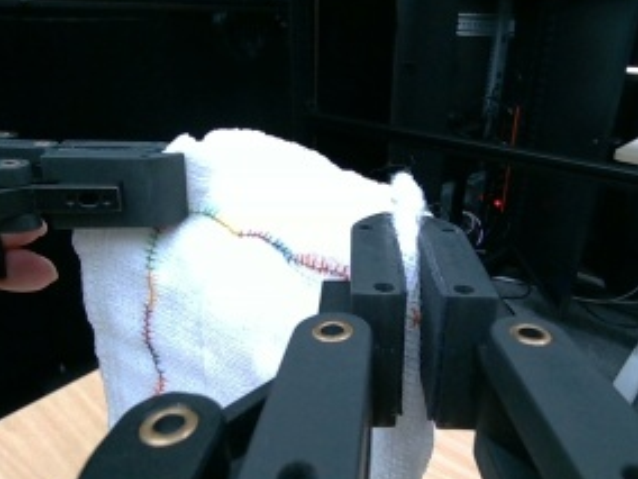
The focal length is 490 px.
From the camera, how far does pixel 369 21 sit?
140.3 cm

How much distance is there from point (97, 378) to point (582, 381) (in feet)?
2.029

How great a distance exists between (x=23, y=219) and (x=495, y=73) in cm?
193.3

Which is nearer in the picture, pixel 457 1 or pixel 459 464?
pixel 459 464

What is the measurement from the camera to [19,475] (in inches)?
18.56

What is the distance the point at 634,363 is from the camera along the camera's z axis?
1426mm

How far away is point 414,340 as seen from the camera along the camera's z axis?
9.4 cm

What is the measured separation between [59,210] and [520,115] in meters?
1.925

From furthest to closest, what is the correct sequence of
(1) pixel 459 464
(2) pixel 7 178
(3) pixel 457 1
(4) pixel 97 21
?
(3) pixel 457 1 > (4) pixel 97 21 > (1) pixel 459 464 > (2) pixel 7 178

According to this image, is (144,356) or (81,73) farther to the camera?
(81,73)

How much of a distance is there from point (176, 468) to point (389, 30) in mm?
1463

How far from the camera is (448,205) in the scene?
5.884ft

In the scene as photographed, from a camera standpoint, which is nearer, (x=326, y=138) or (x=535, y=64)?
(x=326, y=138)

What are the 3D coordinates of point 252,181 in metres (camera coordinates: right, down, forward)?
(-0.021, -0.019, 0.164)

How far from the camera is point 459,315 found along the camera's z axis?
7.6 cm

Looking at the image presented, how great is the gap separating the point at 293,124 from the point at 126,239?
1318 millimetres

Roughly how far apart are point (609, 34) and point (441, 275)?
1.522 meters

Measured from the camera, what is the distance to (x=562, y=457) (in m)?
0.048

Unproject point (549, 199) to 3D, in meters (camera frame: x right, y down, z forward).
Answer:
(0.812, -0.142, 1.649)

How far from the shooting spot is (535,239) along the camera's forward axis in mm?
1761

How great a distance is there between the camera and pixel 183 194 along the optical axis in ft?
0.546

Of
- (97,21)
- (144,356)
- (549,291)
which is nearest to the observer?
(144,356)

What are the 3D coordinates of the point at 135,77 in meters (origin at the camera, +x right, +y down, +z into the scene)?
(-0.413, -0.369, 1.152)
